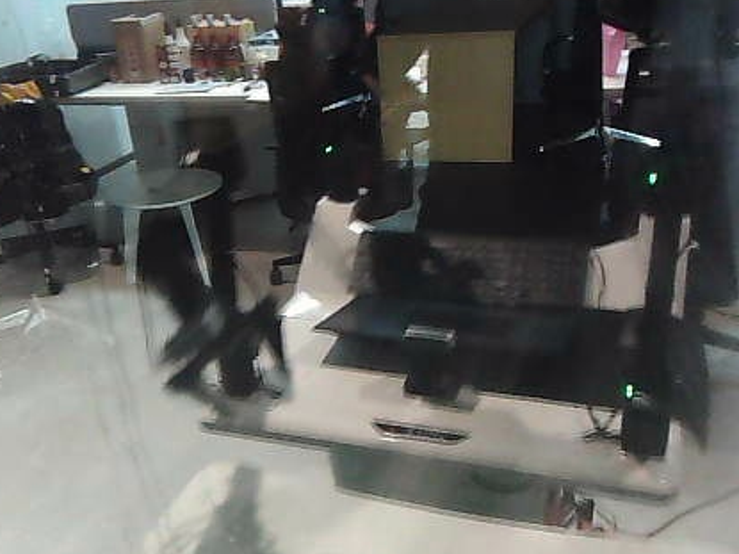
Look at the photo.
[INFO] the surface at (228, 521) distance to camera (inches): 42.4
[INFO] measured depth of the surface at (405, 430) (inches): 47.3
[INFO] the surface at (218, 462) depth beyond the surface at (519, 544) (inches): 7.2
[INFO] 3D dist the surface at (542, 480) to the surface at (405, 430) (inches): 8.3
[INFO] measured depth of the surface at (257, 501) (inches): 43.7
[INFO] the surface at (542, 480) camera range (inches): 43.4
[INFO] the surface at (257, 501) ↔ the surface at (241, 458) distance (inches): 4.2
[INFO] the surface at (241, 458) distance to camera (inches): 47.4
